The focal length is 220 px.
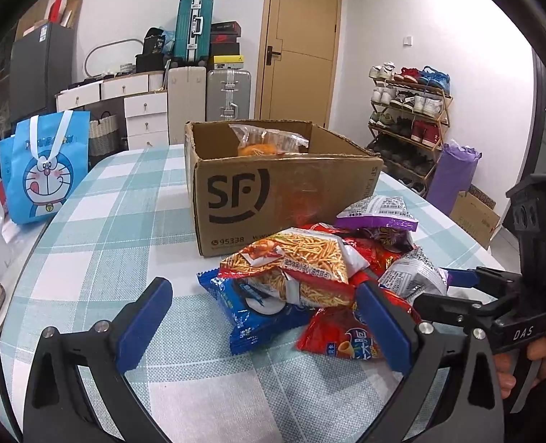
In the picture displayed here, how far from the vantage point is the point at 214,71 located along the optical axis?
1736mm

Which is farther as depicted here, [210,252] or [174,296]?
[210,252]

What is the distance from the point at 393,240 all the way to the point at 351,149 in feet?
0.540

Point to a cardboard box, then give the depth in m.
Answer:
(282,203), 0.256 m

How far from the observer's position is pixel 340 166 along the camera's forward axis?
255mm

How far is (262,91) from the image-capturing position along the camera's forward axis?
254.5cm

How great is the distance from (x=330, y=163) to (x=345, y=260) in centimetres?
12.8

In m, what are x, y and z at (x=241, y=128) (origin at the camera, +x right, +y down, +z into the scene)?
(-0.033, -0.097, 0.216)

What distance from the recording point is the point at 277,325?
182mm

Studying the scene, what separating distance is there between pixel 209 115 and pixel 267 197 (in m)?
2.091

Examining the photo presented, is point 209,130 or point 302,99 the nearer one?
point 209,130

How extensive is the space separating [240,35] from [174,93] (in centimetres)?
118.5

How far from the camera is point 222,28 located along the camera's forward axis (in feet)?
5.803

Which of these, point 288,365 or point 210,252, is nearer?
point 288,365

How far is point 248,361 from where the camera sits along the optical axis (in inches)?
6.63

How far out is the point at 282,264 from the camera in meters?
0.159

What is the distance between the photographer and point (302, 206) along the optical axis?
0.270 metres

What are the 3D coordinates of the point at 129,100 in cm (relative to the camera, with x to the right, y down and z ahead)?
(-135.4, -114.0, 154.3)
